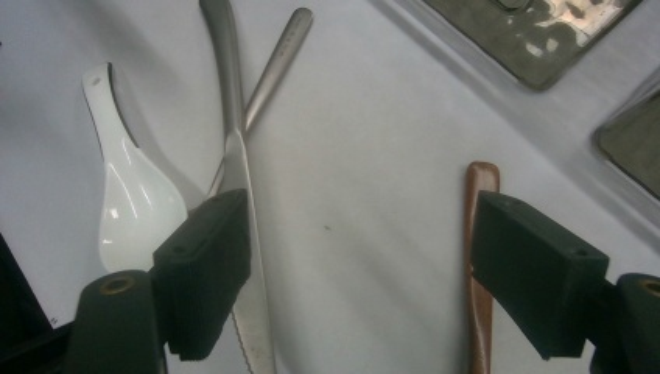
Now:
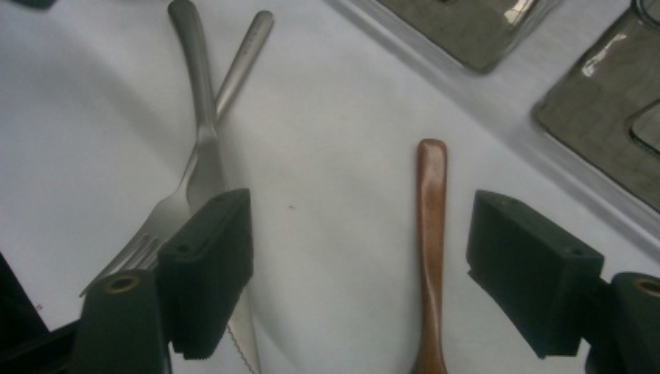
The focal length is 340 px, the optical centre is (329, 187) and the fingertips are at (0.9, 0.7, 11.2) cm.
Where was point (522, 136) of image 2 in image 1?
[580, 163]
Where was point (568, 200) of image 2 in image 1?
[630, 237]
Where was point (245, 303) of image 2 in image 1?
[265, 324]
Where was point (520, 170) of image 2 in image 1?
[577, 201]
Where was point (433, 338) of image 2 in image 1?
out of view
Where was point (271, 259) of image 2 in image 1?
[301, 284]
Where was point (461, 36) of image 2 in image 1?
[518, 48]
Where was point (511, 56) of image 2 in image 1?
[571, 73]
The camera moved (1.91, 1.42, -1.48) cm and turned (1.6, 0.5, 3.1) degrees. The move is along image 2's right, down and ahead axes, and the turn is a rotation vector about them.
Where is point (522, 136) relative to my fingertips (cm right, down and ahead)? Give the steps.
Match in image 1: (580, 163)
Lens distortion: small
With the camera's turn undone = (580, 163) rotated by (-1.6, -0.5, -3.1) degrees = (574, 159)
Disparity in x = 574 - 522 = 52 px
Pixels from centre = 574 - 329 = 245 px
Depth = (focal length * move right - pixels from centre * move ahead) / disparity = (340 * 1.91 - 245 * (-1.48)) / 52 = (649.4 - (-362.6)) / 52 = 1012 / 52 = 19.5 cm
Right of the camera = (x - centre x) * depth / focal length = (522 - 329) * 19.5 / 340 = 11.1 cm
Down from the camera = (y - centre y) * depth / focal length = (136 - 187) * 19.5 / 340 = -2.9 cm
Offset = (right, down, depth) - fingertips = (11.1, -2.9, 19.5) - (0.9, 0.7, 11.2) = (10.2, -3.6, 8.3) cm
Between the fingers? no
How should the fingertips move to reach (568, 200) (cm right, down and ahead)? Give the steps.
Match in image 1: (630, 237)
Lens distortion: small
With the camera's turn undone = (630, 237) rotated by (-1.6, -0.5, -3.1) degrees = (628, 230)
Disparity in x = 628 - 568 = 60 px
Pixels from centre = 628 - 329 = 299 px
Depth = (focal length * move right - pixels from centre * move ahead) / disparity = (340 * 1.91 - 299 * (-1.48)) / 60 = (649.4 - (-442.52)) / 60 = 1091.92 / 60 = 18.2 cm
Right of the camera ≈ 13.0 cm
Down from the camera ≈ 0.7 cm
Offset = (right, down, depth) - fingertips = (13.0, 0.7, 18.2) - (0.9, 0.7, 11.2) = (12.1, 0.0, 7.0) cm
Between the fingers? no
